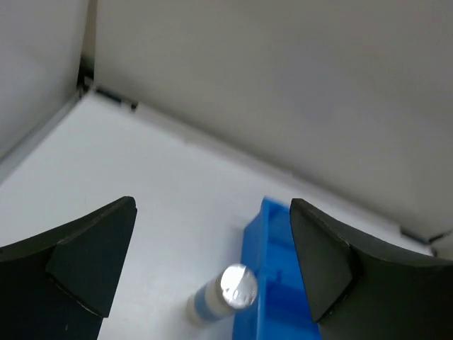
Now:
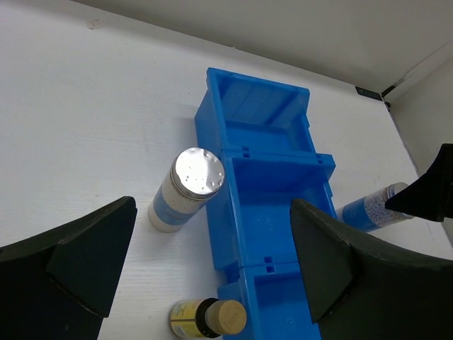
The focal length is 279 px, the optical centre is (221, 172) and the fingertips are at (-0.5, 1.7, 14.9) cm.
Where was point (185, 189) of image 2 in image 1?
[223, 298]
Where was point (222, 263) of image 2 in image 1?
out of view
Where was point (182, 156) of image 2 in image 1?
[228, 270]
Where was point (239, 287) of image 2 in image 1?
out of view
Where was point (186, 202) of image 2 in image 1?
[221, 307]
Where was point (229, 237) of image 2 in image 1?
out of view
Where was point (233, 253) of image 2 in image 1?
out of view
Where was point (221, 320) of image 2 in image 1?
out of view
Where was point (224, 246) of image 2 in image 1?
out of view
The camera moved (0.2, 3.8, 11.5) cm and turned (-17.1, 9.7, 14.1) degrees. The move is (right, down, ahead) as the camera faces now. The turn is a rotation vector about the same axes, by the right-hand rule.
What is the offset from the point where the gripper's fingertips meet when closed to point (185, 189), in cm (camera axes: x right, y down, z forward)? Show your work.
Same point in image 1: (223, 298)
Lens distortion: small
Without the rotation = (223, 298) rotated by (17.1, -9.7, -14.1) degrees = (196, 210)
Parallax in y = 210 − 189 = 21 px
Pixels from centre = 210 − 172 = 38 px
Depth = (focal length × move down − pixels from centre × move ahead) / parallax = (279 × 3.8 − 38 × 11.5) / 21 = (1060.2 − 437) / 21 = 623.2 / 21 = 29.7 cm
Right of the camera = (x − centre x) × depth / focal length = (185 − 221) × 29.7 / 279 = -3.8 cm
Down from the camera = (y − centre y) × depth / focal length = (189 − 172) × 29.7 / 279 = 1.8 cm
Offset = (right, down, depth) − fingertips = (-3.8, 1.8, 29.7) − (-0.5, 1.7, 14.9) = (-3.3, 0.1, 14.8) cm
Would closing now pinch that exact spot? no
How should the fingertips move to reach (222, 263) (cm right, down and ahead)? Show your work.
Same point in image 1: out of view, so can't triangulate
Estimated depth ≈ 38.7 cm
Right of the camera = (x − centre x) × depth / focal length = (222 − 221) × 38.7 / 279 = 0.1 cm
Down from the camera = (y − centre y) × depth / focal length = (263 − 172) × 38.7 / 279 = 12.6 cm
Offset = (right, down, depth) − fingertips = (0.1, 12.6, 38.7) − (-0.5, 1.7, 14.9) = (0.6, 10.9, 23.8) cm
Would closing now pinch that exact spot? no
